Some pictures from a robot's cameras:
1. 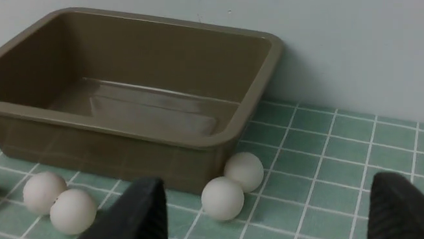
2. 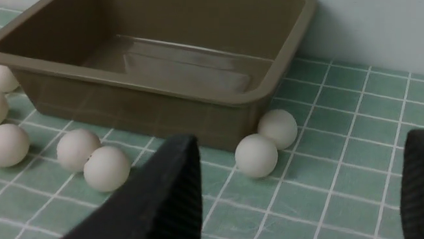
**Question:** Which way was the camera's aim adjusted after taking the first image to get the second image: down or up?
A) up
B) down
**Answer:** B) down

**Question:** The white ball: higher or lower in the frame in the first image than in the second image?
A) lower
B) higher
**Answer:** A) lower

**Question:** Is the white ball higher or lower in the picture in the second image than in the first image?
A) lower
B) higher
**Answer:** B) higher

